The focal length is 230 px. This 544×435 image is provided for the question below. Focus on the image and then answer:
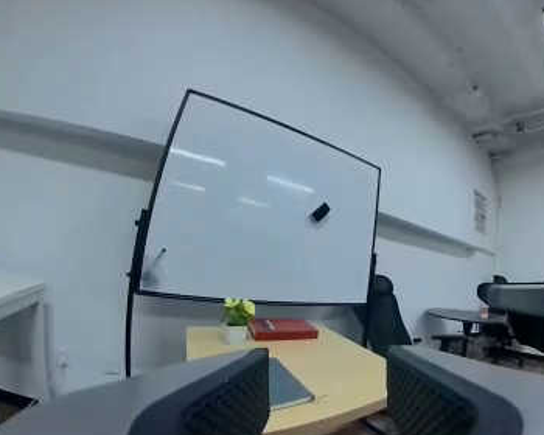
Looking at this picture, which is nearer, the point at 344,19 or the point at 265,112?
the point at 265,112

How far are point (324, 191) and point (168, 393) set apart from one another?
126.6 centimetres

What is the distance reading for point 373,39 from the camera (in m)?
1.907

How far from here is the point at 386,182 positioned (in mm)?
1706

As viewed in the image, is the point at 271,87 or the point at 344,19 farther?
the point at 344,19

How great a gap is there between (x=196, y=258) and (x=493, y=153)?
14.619ft

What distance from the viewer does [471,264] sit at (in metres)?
2.300

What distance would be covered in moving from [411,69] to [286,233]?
2409 millimetres

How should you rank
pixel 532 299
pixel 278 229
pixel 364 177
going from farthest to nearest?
pixel 364 177
pixel 278 229
pixel 532 299

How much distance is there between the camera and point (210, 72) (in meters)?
1.315

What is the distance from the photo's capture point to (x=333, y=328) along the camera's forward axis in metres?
1.503

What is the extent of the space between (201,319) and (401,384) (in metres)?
1.343

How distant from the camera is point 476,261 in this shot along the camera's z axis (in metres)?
2.361

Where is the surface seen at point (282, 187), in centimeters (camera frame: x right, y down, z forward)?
(4.8, -15.3, 119.2)

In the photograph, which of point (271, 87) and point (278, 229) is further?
point (271, 87)

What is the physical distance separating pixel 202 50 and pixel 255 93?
425 mm

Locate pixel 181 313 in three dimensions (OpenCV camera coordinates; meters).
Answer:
(-0.504, 0.497, 1.224)

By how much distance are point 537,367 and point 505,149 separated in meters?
3.338

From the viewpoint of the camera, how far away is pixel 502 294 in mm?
157

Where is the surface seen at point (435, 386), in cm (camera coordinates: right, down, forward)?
(5.6, 6.2, 5.8)

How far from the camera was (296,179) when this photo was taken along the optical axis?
122.7cm

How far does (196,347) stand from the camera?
707 millimetres

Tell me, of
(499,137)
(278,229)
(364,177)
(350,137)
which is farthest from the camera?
(499,137)
